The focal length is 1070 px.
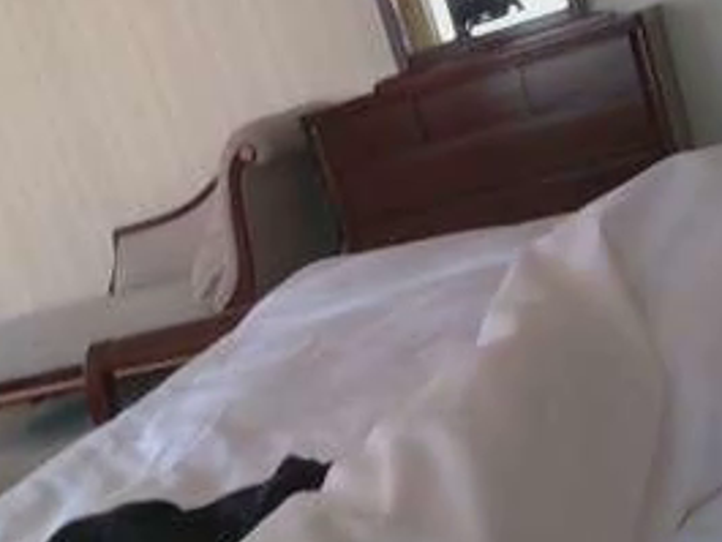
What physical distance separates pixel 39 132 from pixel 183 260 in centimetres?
84.2

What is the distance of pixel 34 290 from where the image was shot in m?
4.729

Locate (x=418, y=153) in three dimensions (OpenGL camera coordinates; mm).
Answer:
(186, 367, -3418)

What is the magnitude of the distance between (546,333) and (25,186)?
14.377ft

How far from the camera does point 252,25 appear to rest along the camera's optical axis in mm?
4022

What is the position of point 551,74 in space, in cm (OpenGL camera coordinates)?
(57.3, 58.4, -319.7)

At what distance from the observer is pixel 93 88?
4337 mm

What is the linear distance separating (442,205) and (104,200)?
166.0 centimetres

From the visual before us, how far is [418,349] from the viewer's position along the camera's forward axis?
49.73 inches

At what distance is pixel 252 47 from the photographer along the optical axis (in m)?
4.046

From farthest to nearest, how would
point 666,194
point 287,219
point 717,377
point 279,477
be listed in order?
point 287,219
point 279,477
point 666,194
point 717,377

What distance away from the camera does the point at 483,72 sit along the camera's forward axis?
10.736 ft

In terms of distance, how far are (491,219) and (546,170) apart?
0.238m

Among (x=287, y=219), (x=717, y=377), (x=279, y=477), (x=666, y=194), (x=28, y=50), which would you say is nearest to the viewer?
(x=717, y=377)

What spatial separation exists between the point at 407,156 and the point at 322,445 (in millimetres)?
2448

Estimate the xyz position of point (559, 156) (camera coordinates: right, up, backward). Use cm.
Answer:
(60.9, 34.7, -325.0)

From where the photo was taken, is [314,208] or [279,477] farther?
[314,208]

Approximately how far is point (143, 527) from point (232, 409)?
1.507 ft

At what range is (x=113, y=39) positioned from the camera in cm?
424.1

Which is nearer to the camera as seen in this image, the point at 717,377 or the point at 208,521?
the point at 717,377

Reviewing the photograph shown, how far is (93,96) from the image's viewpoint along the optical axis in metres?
4.349

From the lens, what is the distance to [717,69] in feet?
11.384
